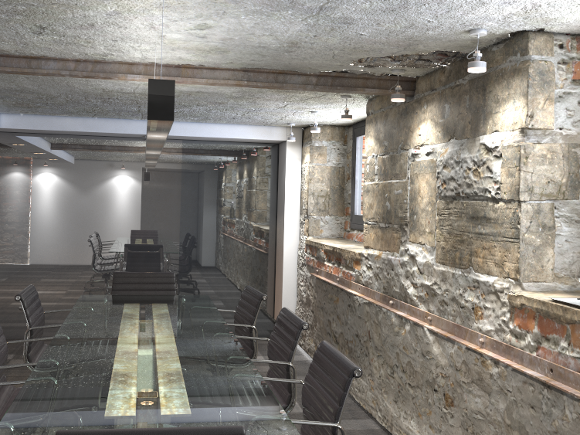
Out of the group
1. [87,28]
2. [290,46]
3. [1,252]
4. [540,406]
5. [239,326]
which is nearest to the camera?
[540,406]

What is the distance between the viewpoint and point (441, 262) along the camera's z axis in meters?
3.59

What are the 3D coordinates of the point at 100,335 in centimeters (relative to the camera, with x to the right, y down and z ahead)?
(-96, 60, 346)

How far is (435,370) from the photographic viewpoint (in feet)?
12.0

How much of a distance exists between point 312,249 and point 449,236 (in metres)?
2.79

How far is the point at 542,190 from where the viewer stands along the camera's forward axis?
113 inches

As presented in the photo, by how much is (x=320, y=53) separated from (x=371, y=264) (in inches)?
68.9

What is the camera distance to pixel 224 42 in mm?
3163

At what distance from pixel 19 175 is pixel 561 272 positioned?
17.4ft

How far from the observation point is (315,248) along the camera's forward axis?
20.0 feet

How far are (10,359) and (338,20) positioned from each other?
4.48 metres

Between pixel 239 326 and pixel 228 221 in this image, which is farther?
pixel 228 221

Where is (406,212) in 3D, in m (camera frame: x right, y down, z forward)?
(0.68, -0.03, 4.05)

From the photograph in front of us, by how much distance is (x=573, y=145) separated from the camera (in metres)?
2.89

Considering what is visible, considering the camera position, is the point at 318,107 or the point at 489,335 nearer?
the point at 489,335

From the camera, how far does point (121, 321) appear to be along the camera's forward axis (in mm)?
3892

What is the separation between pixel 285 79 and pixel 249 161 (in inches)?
125

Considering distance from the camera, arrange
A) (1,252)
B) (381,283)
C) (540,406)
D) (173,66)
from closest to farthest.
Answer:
(540,406) → (173,66) → (381,283) → (1,252)

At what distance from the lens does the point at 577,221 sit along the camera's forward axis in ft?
9.62

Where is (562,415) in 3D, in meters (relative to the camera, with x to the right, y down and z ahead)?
(0.99, 0.72, 2.55)

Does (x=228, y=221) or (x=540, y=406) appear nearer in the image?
(x=540, y=406)

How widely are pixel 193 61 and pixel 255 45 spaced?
52 centimetres

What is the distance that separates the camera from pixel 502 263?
118 inches
